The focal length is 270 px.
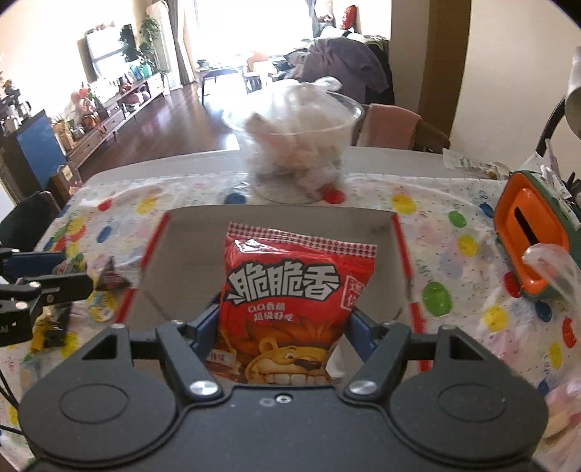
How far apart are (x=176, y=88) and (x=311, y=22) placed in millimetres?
2575

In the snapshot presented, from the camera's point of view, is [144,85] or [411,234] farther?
[144,85]

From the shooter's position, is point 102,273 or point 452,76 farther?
point 452,76

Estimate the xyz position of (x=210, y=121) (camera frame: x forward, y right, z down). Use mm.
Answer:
(2778, -858, -1445)

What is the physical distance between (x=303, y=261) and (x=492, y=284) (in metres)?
0.37

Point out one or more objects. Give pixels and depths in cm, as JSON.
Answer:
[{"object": "red snack bag", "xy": [287, 291], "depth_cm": 13.4}, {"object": "box", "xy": [189, 225], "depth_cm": 33.6}]

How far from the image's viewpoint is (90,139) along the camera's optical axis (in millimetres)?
2137

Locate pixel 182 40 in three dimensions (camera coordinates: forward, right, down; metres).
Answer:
(3.389, -1.768, -3.579)

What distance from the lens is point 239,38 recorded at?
3399 millimetres

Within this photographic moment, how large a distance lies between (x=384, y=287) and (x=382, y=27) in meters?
2.19

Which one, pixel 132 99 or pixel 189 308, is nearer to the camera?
pixel 189 308

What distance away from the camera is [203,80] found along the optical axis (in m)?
2.81

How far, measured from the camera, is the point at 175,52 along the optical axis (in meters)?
3.48

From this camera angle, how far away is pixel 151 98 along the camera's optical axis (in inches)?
129.54

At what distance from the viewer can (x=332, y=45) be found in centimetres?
148.3

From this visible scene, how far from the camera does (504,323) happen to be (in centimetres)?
27.5

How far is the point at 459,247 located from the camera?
1.259 ft

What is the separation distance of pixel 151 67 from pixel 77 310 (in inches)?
180.77
